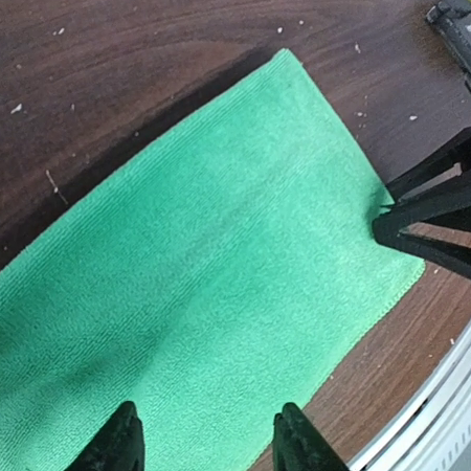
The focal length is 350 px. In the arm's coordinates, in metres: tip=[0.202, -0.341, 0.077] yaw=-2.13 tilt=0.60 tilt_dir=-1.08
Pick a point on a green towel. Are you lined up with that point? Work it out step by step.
Green towel: at (201, 292)
Going straight down, the gripper lands at: (166, 369)
Gap right in the image ≈ 0.015 m
Gap up in the image ≈ 0.034 m
Image right, in the arm's axes = (cos(yaw), sin(yaw)) = (cos(-2.13), sin(-2.13)) = (-0.531, -0.848)
Image up, in the arm's axes = (-sin(yaw), cos(yaw)) = (0.848, -0.531)
Move = gap right × image right + gap up × image up = 0.015 × (-0.531, -0.848) + 0.034 × (0.848, -0.531) = (0.021, -0.031) m
Goal = tip + move = (0.202, -0.341) + (0.021, -0.031) = (0.223, -0.372) m
Distance to move = √(0.021² + (-0.031)²) = 0.037 m
Lined up (within 0.02 m)? 0.037 ≥ 0.02, so no
